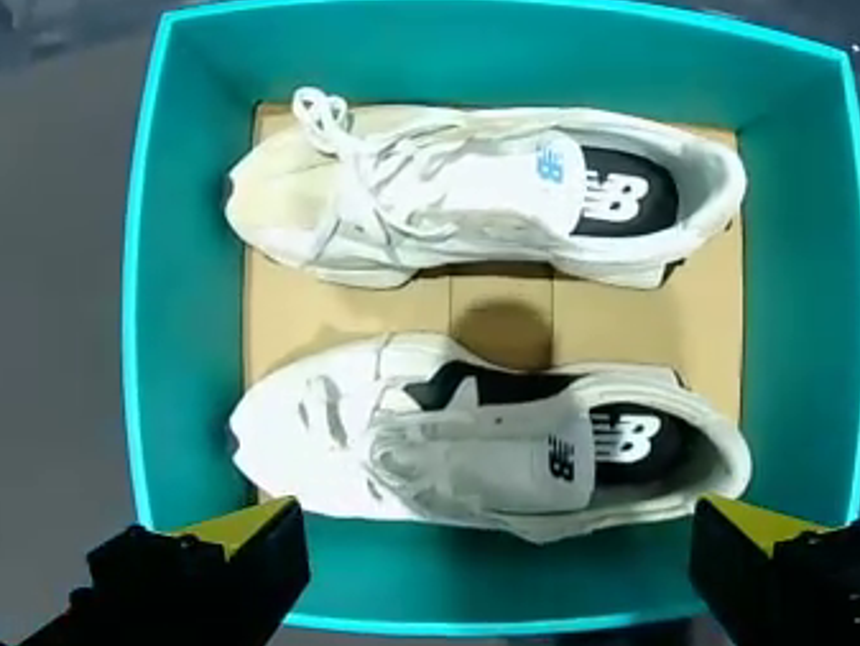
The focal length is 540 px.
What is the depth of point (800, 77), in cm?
26.2
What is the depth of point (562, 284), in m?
0.360
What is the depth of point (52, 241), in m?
0.331
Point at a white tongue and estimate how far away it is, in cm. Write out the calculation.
Location: (534, 182)
Edge pixels: (450, 160), (585, 189)
Apparent size = sqrt((585 - 450)**2 + (189 - 160)**2) = 138 px
Physical size ~ 6.7 cm
Depth = focal length * physical size / apparent size = 540 * 6.7 / 138 = 26.2 cm
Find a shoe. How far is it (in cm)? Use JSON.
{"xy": [389, 427], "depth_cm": 25.8}
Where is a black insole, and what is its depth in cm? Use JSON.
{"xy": [631, 197], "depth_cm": 31.0}
